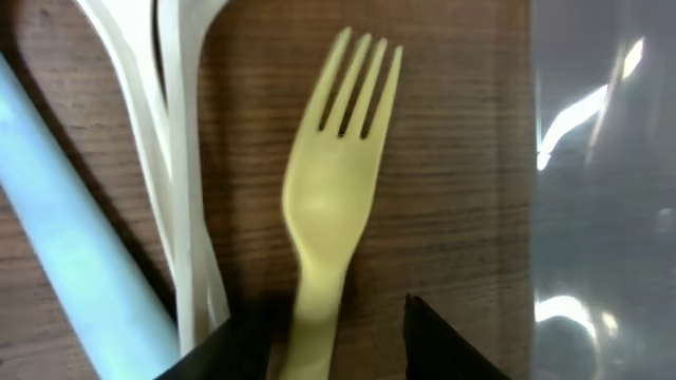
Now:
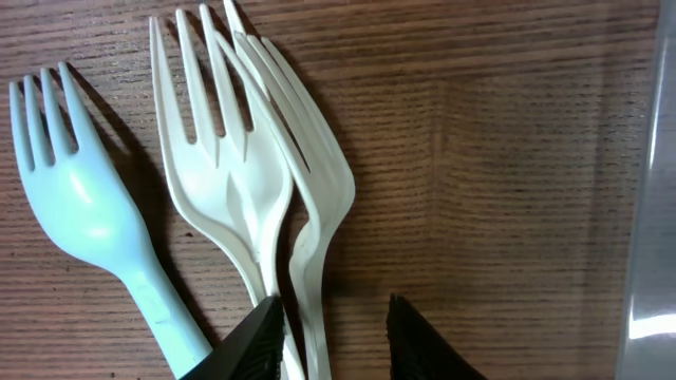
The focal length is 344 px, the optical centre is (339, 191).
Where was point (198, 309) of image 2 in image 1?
[61, 131]
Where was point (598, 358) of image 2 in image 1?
[514, 187]
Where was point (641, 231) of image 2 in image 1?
[537, 49]
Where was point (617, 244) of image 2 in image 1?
[519, 61]
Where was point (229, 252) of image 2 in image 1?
[106, 24]
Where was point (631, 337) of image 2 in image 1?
[538, 162]
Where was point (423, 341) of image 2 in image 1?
on the gripper
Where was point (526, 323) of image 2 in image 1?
[449, 148]
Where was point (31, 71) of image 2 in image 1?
out of view
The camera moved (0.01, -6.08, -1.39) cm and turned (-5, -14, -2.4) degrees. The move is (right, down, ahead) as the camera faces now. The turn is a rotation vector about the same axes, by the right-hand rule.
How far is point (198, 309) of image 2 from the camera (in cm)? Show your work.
Match in image 1: (61, 131)
Lens distortion: small
Corrected for the turn = (61, 131) rotated by (5, 14, 2.4) degrees = (178, 102)
Shift in y = 102 - 309 = -207 px
Pixels from centre = 102 - 191 = -89 px
Depth = (focal length * move down - pixels from centre * move ahead) / shift = (344 * (-6.08) - (-89) * (-1.39)) / (-207) = (-2091.52 - 123.71) / (-207) = -2215.23 / (-207) = 10.7 cm
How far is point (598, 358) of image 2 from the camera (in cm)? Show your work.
Match in image 1: (514, 187)
Lens distortion: small
Corrected for the turn = (514, 187) rotated by (5, 14, 2.4) degrees = (640, 164)
Shift in y = 164 - 358 = -194 px
Pixels from centre = 164 - 191 = -27 px
Depth = (focal length * move down - pixels from centre * move ahead) / shift = (344 * (-6.08) - (-27) * (-1.39)) / (-194) = (-2091.52 - 37.53) / (-194) = -2129.05 / (-194) = 11.0 cm
